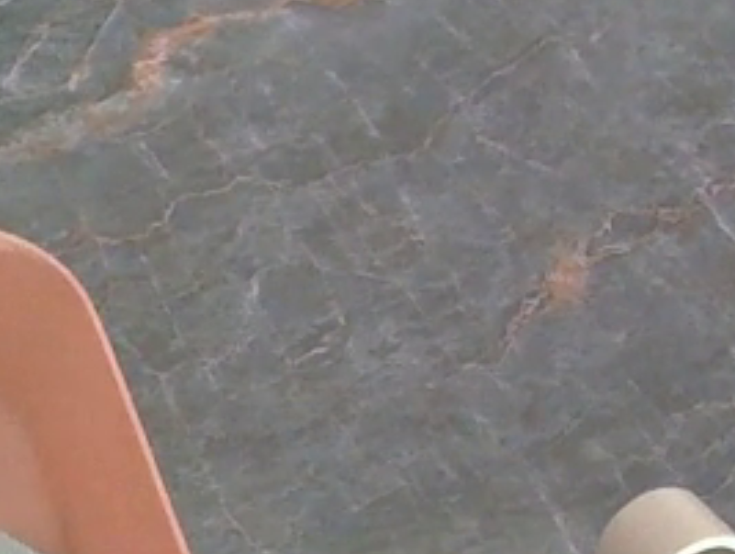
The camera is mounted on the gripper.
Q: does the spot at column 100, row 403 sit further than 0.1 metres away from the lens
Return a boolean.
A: True
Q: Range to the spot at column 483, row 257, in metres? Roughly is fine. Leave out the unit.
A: 0.27
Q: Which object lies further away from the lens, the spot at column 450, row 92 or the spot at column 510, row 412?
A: spot at column 450, row 92
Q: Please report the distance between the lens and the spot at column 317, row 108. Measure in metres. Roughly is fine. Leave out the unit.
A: 0.28
